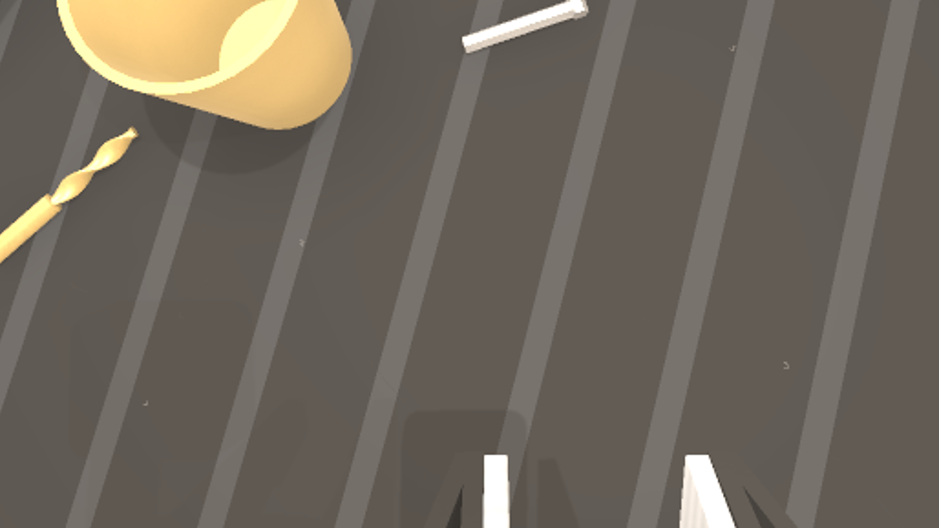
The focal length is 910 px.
Q1. Please say if the drill bit is on the left or right of the tool.
A1. left

Q2. What is the forward (approach-axis) distance from the jaw tips to the drill bit?
A2. approximately 22.8 cm

Q3. Give me the side offset to the spot at pixel (622,26), measured from the fingertips.
A3. right: 3.5 cm

Q4. Please estimate the fingertips' distance from the hex key.
A4. approximately 23.8 cm

Q5. What's the approach-axis offset to the spot at pixel (622,26) from the fingertips?
A5. approximately 23.8 cm

